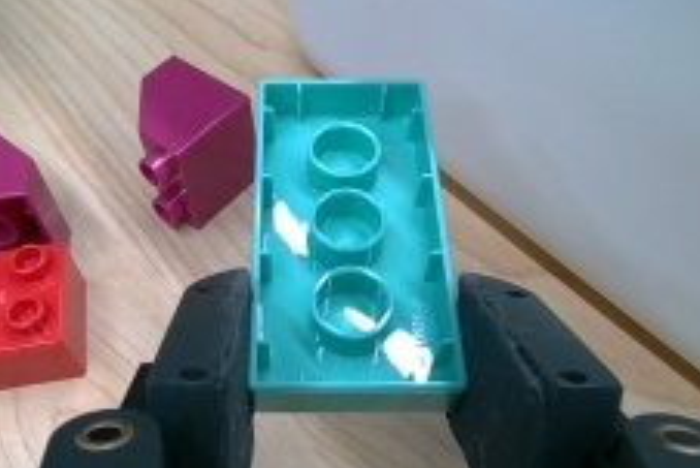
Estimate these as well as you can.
Check whether the width of the teal block is under 2.5 inches. (Y/N)

Y

What's the z-distance of the teal block from the camera, in inches? Round it.

4 inches or so.

